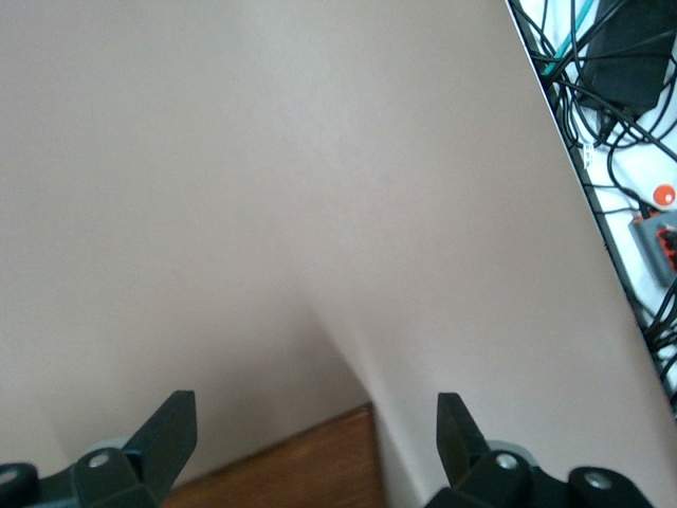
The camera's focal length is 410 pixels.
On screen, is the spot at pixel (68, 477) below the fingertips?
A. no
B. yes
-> B. yes
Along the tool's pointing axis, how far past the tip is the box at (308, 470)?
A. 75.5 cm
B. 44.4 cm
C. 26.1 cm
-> C. 26.1 cm
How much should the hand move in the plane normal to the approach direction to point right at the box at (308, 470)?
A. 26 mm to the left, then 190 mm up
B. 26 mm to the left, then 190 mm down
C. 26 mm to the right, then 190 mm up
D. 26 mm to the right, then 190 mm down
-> B. 26 mm to the left, then 190 mm down
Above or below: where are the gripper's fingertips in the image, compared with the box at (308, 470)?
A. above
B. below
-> A. above
